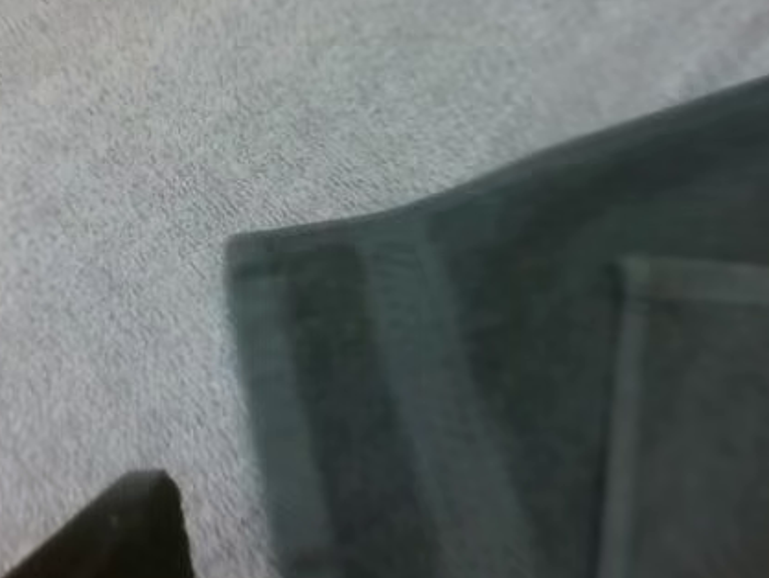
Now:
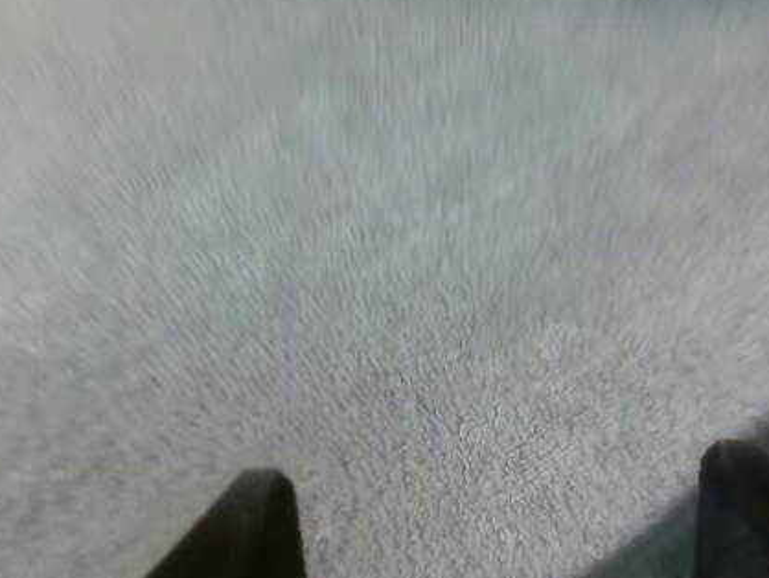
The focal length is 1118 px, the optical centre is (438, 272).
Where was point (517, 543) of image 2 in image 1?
[32, 244]
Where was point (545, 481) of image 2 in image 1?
[50, 196]
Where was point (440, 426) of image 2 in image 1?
out of view
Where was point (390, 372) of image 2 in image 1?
out of view
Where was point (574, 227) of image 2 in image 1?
[57, 8]
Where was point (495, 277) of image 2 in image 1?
out of view
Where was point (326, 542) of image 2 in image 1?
out of view
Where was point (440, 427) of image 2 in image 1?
out of view
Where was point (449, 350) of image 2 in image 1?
out of view
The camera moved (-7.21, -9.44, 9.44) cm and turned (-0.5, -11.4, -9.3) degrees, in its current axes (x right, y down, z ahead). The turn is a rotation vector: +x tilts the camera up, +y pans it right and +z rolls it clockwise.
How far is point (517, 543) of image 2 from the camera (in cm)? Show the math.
In image 1: (32, 244)
Lens distortion: small
Corrected for the turn = (32, 244) rotated by (0.5, 11.4, 9.3) degrees = (279, 191)
Disparity in y = 191 - 543 = -352 px
Pixels from centre = 191 - 272 = -81 px
Depth = (focal length · move down - pixels from centre · move ahead) / disparity = (1118 · (-9.44) - (-81) · 9.44) / (-352) = (-10553.92 - (-764.64)) / (-352) = -9789.28 / (-352) = 27.8 cm
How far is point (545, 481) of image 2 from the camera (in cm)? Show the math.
In image 1: (50, 196)
Lens distortion: small
Corrected for the turn = (50, 196) rotated by (0.5, 11.4, 9.3) degrees = (302, 148)
Disparity in y = 148 - 481 = -333 px
Pixels from centre = 148 - 272 = -124 px
Depth = (focal length · move down - pixels from centre · move ahead) / disparity = (1118 · (-9.44) - (-124) · 9.44) / (-333) = (-10553.92 - (-1170.56)) / (-333) = -9383.36 / (-333) = 28.2 cm
